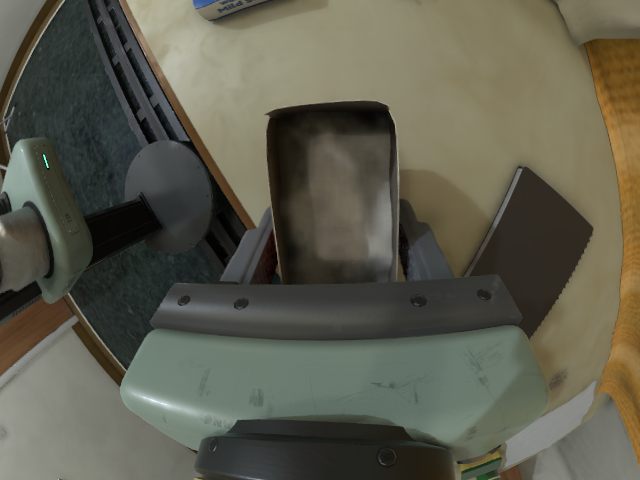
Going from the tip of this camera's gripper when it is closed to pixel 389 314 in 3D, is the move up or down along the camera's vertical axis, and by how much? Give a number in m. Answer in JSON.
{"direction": "down", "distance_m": 0.034}

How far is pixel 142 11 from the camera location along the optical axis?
0.599ft

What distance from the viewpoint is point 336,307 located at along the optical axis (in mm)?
70

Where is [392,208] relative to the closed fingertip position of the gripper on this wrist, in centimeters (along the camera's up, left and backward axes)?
(0.3, -3.0, 1.7)

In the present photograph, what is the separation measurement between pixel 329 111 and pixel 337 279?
9.7 centimetres

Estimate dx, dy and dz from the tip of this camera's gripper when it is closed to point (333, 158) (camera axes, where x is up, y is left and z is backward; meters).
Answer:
(0.027, 0.004, 0.028)

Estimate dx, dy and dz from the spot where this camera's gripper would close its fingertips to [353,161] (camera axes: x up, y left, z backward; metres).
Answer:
(0.026, -0.006, 0.030)

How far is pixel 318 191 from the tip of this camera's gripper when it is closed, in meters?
0.025

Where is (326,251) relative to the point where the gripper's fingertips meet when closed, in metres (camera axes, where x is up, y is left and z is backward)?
(-0.022, 0.007, 0.004)

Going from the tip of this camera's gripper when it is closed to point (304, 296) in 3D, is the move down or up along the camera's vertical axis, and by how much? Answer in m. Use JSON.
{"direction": "down", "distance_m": 0.031}

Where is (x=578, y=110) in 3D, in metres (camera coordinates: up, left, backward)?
(0.146, -0.292, -0.174)

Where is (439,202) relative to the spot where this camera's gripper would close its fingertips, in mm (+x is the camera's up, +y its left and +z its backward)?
(20, -99, -66)

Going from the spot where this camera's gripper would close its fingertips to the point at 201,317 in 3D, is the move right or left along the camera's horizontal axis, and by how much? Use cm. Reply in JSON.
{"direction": "left", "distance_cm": 4.6}

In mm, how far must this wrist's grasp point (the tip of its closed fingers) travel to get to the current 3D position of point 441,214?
124

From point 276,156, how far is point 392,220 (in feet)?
0.243

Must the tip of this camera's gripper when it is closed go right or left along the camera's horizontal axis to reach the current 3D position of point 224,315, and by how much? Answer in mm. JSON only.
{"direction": "left", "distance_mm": 38}

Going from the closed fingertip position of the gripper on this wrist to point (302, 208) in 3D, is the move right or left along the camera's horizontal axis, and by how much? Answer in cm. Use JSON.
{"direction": "left", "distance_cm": 2.1}

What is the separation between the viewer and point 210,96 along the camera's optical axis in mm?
216

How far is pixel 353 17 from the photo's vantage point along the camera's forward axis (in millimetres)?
182

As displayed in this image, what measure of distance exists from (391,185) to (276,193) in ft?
0.209
